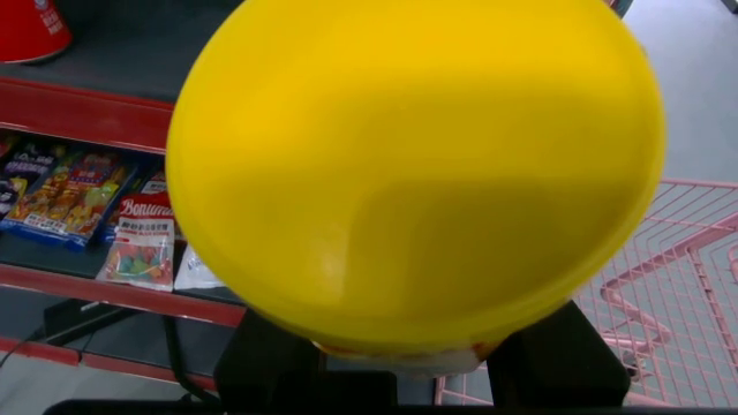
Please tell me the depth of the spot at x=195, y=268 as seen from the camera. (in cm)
64.2
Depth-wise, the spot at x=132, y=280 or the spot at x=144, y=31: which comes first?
spot at x=144, y=31
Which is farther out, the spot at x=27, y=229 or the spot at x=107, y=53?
spot at x=27, y=229
